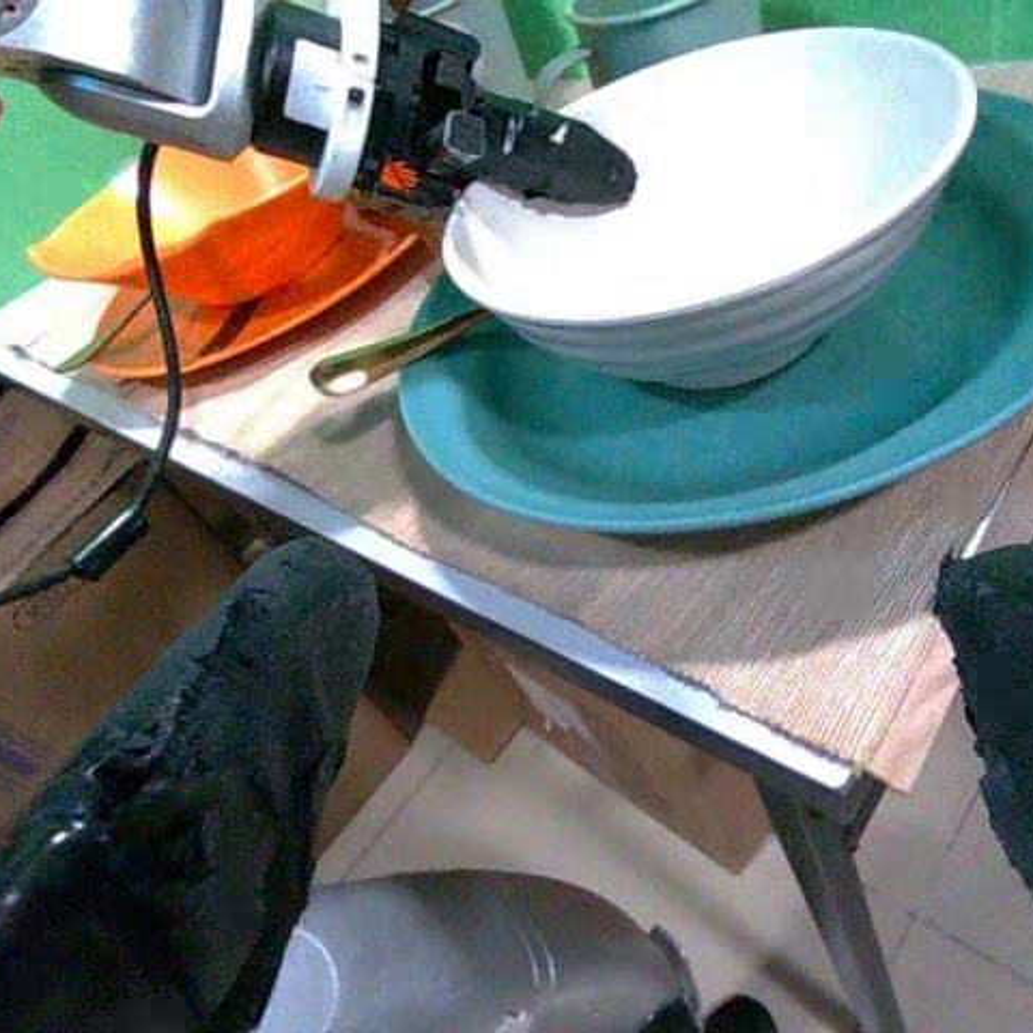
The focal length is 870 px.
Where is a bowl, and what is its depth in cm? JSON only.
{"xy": [797, 156], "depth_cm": 29.2}
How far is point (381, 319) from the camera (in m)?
0.394
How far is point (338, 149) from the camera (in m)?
0.267
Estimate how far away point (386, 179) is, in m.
0.283
